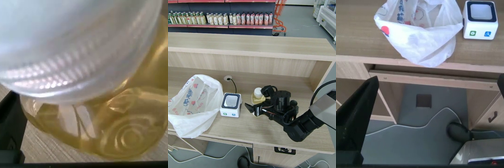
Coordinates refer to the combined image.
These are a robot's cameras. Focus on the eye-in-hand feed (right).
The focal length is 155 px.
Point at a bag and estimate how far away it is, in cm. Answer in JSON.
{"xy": [414, 32], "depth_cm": 39.0}
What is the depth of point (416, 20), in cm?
55.2
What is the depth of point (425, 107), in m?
1.157
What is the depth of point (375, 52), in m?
0.472
